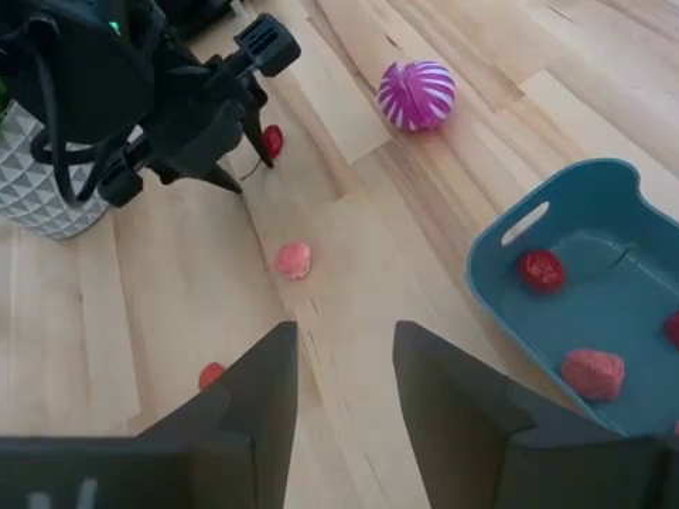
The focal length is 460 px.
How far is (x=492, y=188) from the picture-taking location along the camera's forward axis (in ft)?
1.071

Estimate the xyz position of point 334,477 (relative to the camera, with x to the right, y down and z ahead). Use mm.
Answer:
(-3, 135, 276)

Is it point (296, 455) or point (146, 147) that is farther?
point (146, 147)

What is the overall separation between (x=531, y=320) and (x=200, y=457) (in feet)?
0.883

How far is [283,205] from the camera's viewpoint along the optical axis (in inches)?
15.13

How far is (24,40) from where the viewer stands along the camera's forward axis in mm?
188

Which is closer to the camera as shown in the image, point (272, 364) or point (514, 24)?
point (272, 364)

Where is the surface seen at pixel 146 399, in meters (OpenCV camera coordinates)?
(-0.151, 0.113, 0.346)

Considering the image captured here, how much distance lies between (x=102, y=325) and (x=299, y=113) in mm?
264

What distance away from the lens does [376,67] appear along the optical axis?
41.9 centimetres

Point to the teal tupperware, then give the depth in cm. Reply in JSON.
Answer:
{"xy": [611, 306], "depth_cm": 26.5}

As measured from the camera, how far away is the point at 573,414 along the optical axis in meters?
0.066

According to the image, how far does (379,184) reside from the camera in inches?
14.17

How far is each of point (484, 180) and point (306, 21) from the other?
284mm

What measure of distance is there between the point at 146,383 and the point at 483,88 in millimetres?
353

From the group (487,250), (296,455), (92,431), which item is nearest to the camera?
(487,250)

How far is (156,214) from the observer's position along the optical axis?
1.429ft

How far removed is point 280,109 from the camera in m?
0.439
